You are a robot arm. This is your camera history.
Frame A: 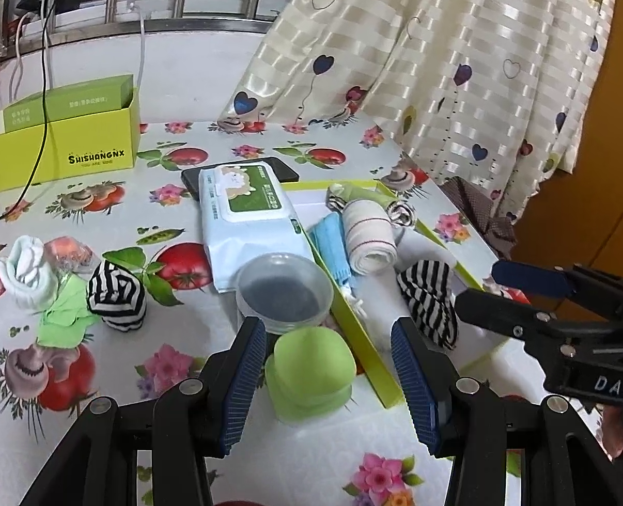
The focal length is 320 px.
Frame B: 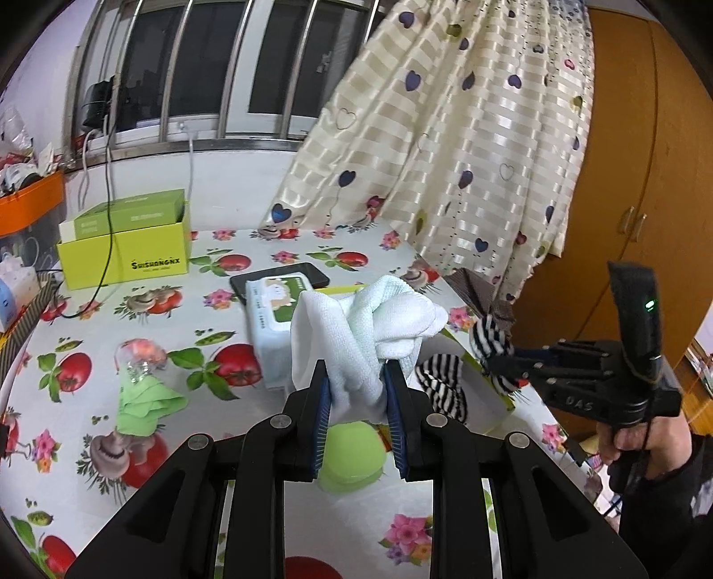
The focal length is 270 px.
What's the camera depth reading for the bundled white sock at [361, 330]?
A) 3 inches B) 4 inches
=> B
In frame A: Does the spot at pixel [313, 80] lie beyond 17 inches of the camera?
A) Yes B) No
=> A
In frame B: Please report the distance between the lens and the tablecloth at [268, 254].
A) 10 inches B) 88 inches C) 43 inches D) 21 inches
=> D
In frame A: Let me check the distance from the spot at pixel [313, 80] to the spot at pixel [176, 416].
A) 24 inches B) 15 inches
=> A
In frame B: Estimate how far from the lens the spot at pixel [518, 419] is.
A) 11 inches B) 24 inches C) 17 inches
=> A
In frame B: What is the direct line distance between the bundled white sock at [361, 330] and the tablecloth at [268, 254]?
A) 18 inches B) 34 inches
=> A
